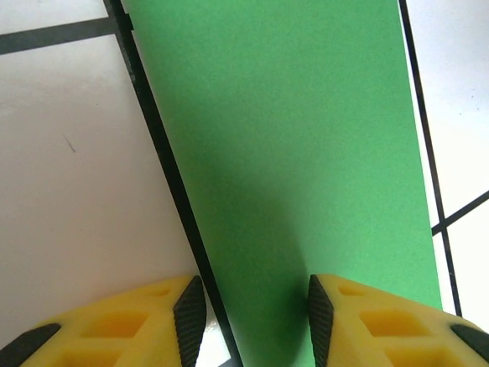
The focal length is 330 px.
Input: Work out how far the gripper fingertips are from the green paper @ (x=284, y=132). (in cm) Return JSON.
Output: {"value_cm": 4.7}
